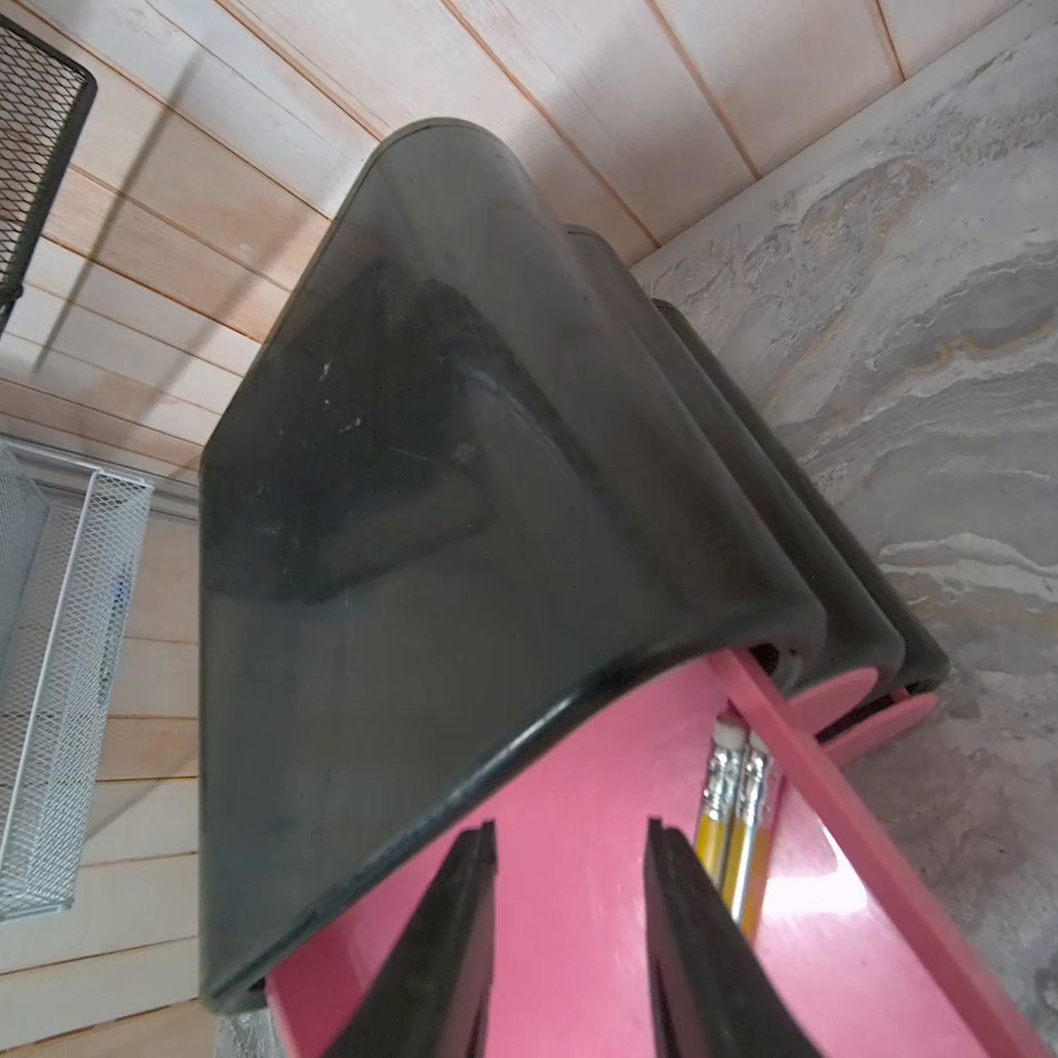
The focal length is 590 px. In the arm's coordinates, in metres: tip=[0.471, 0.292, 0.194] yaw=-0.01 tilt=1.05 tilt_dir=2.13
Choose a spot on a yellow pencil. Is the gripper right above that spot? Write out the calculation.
Yellow pencil: pixel (723, 733)
Where the gripper would land: (747, 830)
Error right in the picture ≈ 0.001 m
Error up in the picture ≈ 0.019 m
Picture right, in the arm's axes = (cos(yaw), sin(yaw)) = (cos(-0.01), sin(-0.01)) = (1.000, -0.010)
Picture up, in the arm's axes = (-sin(yaw), cos(yaw)) = (0.010, 1.000)
Move = error right × picture right + error up × picture up = 0.001 × (1.000, -0.010) + 0.019 × (0.010, 1.000) = (0.001, 0.019) m
New position = tip + move = (0.471, 0.292) + (0.001, 0.019) = (0.472, 0.311) m
Length of the move = √(0.001² + 0.019²) = 0.019 m
Lined up (within 0.02 m)? 0.019 < 0.02, so yes
